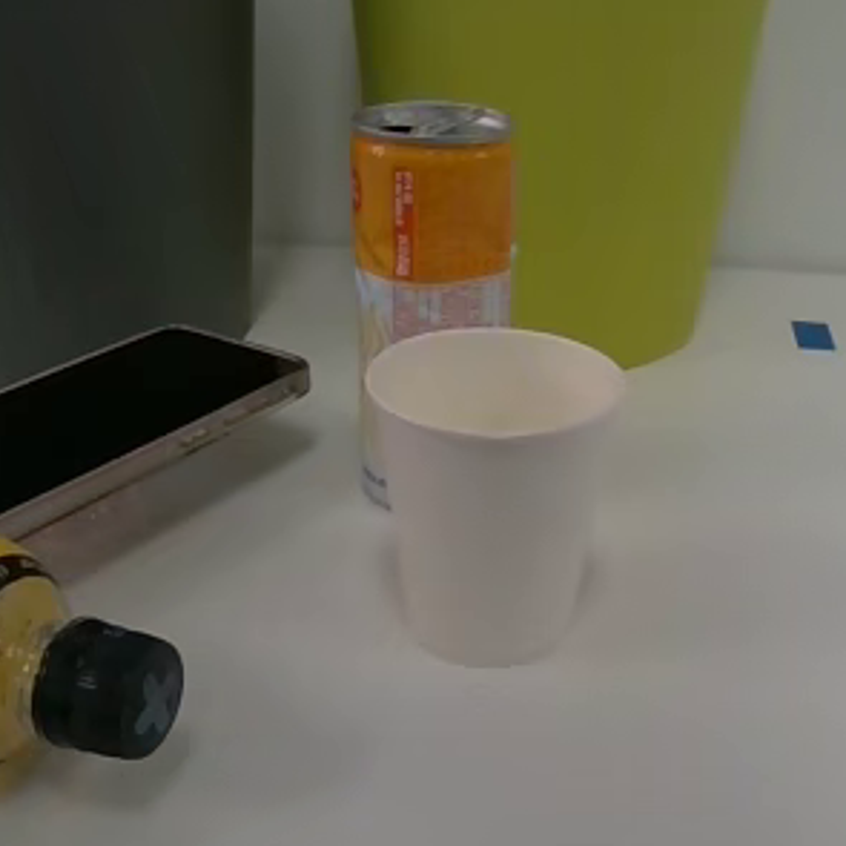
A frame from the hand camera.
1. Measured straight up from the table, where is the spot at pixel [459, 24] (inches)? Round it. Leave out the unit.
6
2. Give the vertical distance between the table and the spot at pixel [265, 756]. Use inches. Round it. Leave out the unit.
0
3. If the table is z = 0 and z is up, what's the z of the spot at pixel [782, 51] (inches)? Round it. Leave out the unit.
5
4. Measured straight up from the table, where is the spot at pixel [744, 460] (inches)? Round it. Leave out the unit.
0
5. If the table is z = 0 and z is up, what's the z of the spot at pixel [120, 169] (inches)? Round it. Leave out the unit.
4
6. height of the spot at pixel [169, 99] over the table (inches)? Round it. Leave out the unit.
5
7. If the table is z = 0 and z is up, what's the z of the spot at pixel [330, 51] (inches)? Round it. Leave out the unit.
4
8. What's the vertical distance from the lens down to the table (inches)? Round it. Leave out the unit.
8
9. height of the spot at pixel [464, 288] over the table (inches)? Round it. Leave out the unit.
3
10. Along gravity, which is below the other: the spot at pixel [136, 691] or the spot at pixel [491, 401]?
spot at pixel [136, 691]
